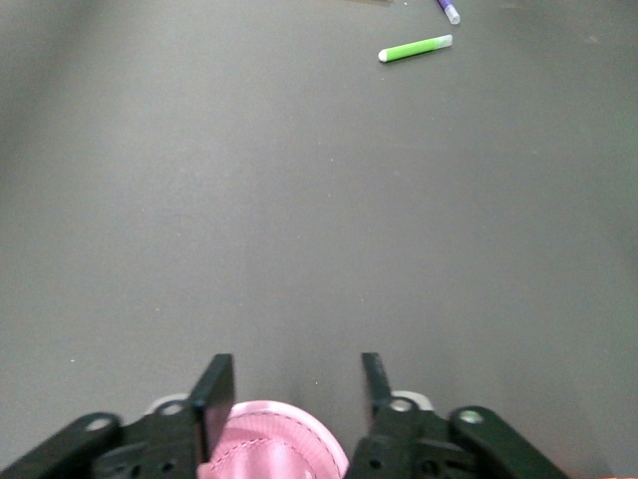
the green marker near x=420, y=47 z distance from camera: 21.9 in.
